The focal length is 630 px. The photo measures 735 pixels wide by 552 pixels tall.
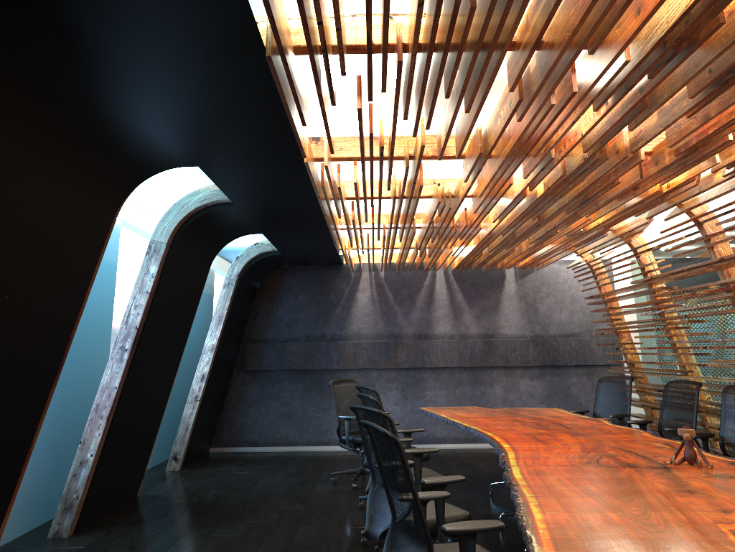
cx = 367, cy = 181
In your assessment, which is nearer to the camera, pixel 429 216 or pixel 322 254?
pixel 429 216

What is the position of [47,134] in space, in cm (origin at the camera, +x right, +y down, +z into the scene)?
(-190, -28, 374)

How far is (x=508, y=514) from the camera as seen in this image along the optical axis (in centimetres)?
573

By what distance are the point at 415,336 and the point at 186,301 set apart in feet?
15.7

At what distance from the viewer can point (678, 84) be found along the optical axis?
339 cm

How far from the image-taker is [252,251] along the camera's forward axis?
31.5 ft

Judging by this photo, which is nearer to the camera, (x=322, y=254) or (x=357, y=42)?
(x=357, y=42)

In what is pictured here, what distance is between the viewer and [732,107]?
3.85 m

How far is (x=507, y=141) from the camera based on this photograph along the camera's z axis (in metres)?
4.46

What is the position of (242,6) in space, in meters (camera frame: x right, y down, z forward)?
(-0.55, -0.77, 2.78)

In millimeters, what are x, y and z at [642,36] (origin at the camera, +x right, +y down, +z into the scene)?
(1317, -695, 3020)

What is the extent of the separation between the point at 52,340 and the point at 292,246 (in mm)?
4606

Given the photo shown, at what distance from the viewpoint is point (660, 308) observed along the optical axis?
7.47 meters

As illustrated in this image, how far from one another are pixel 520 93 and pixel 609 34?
0.60 m

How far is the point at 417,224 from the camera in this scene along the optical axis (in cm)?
802

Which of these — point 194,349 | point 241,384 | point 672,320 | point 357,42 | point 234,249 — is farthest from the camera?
point 234,249

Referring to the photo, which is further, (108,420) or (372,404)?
(108,420)

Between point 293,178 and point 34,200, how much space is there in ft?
7.01

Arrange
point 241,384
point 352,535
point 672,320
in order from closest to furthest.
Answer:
point 352,535 → point 672,320 → point 241,384

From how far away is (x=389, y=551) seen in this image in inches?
125

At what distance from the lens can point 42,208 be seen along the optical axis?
13.1ft

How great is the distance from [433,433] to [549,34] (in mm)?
8823

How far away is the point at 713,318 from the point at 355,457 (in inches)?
217
